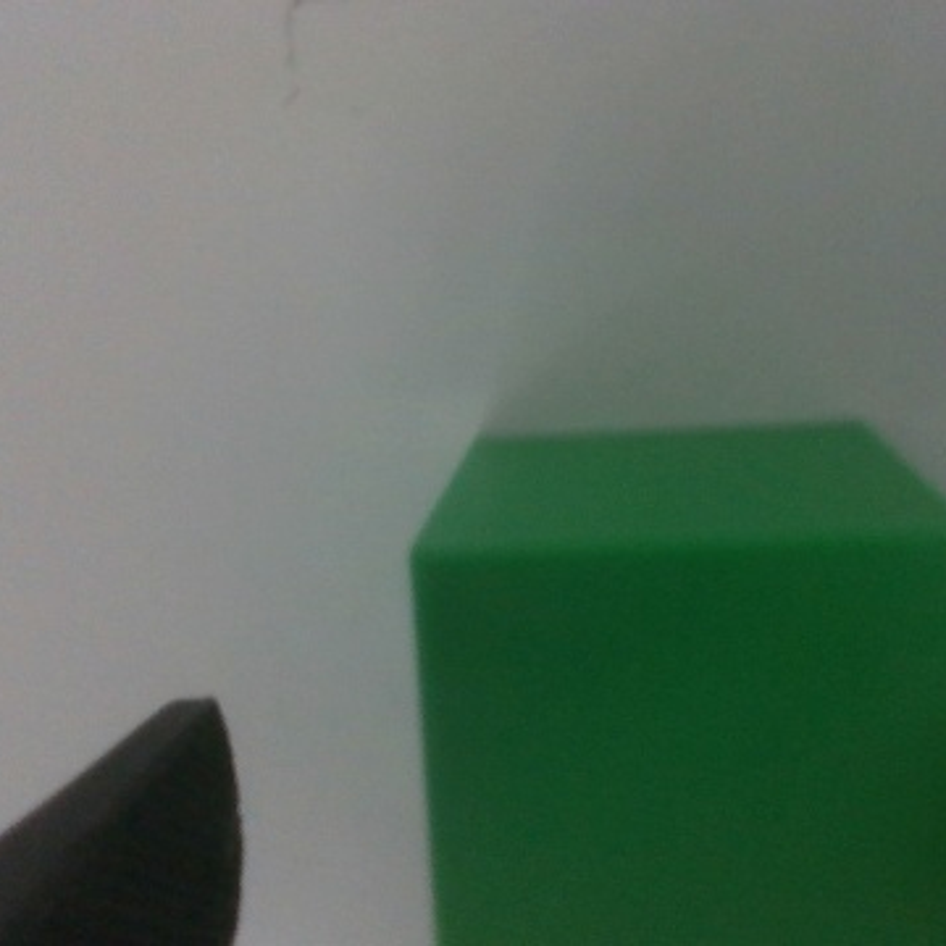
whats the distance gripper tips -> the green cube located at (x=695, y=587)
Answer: about 2.4 centimetres
